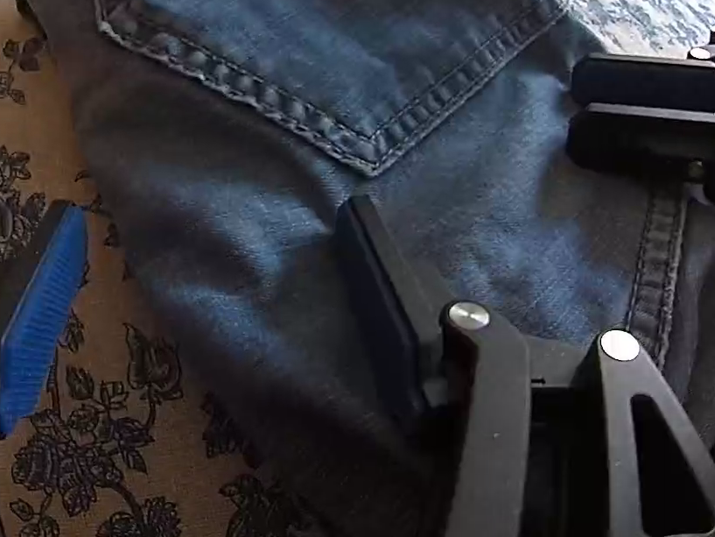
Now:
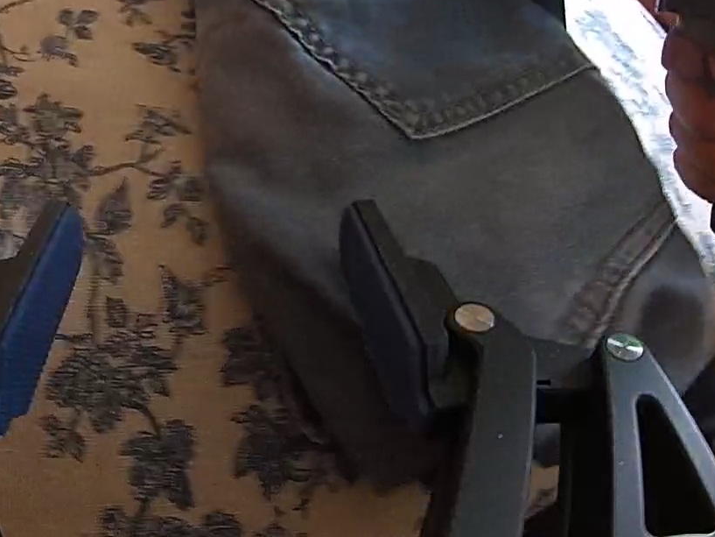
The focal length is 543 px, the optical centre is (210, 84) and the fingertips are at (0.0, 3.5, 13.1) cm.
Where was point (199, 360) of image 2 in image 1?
[176, 428]
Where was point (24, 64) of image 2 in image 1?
out of view
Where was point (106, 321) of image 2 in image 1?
[69, 394]
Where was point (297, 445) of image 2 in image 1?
[294, 516]
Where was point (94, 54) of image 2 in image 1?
[41, 86]
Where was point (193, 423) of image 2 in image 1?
[176, 499]
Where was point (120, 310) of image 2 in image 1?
[83, 380]
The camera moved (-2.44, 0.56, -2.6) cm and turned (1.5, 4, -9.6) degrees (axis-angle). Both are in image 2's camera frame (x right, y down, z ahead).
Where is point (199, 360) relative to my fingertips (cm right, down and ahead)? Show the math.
Match in image 1: (176, 428)
Lens distortion: too large to triangulate
Depth by eye ≈ 12.5 cm
Right of the camera ≈ -0.3 cm
Down from the camera ≈ 7.0 cm
From the fingertips = (right, down, depth) - fingertips = (-0.3, 7.0, 12.5) - (0.0, 3.5, 13.1) = (-0.3, 3.5, -0.6) cm
Between the fingers? no
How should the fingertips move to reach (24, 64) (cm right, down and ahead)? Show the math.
Match in image 1: out of view, so can't triangulate
Depth by eye ≈ 18.3 cm
Right of the camera ≈ -6.5 cm
Down from the camera ≈ -0.7 cm
From the fingertips = (right, down, depth) - fingertips = (-6.5, -0.7, 18.3) - (0.0, 3.5, 13.1) = (-6.5, -4.2, 5.2) cm
Between the fingers? no
